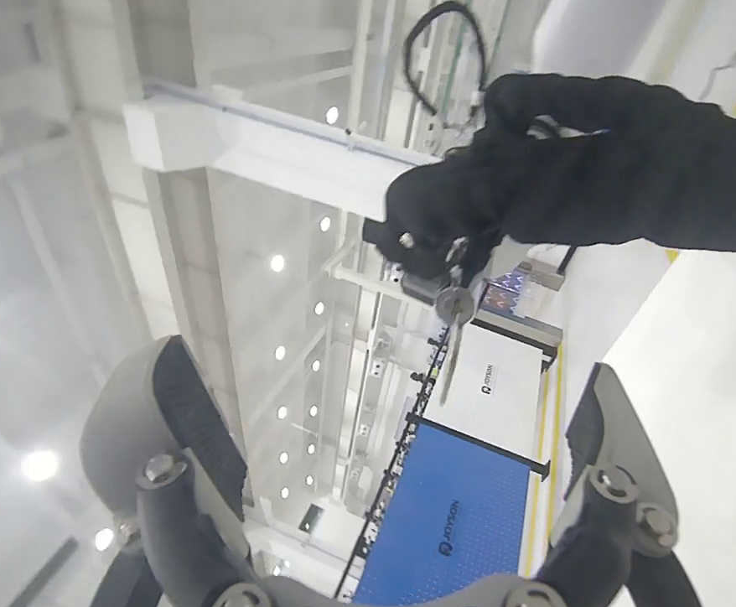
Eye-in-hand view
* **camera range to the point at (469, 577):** 8 ft
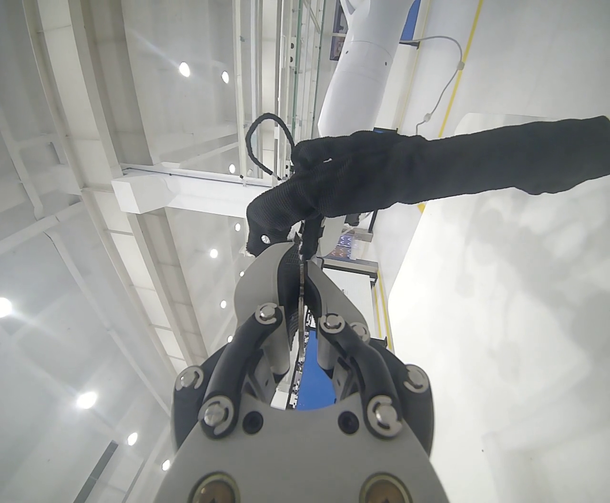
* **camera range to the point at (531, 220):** 1 ft
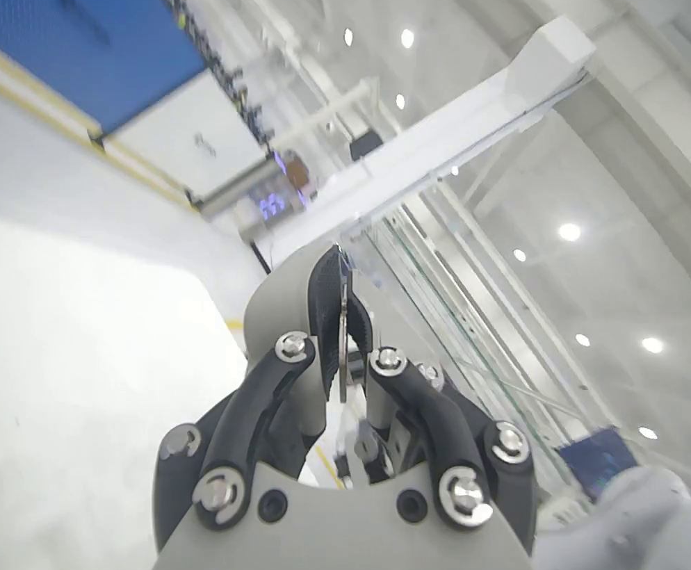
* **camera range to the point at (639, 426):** 16 ft
